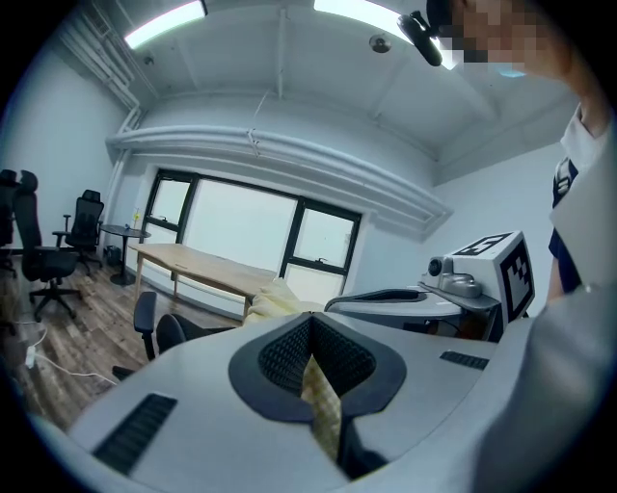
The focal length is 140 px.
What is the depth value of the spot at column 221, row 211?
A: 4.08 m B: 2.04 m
B
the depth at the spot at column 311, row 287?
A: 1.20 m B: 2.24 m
B
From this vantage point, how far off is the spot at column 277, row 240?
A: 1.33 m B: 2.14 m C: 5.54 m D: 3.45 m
B
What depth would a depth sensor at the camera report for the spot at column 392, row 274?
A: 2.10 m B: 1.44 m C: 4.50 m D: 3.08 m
A
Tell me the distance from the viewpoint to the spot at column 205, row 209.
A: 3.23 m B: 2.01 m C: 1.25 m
B
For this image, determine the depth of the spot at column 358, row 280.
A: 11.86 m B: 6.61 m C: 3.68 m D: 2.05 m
D
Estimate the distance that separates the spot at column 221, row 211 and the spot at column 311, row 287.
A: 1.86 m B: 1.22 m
A
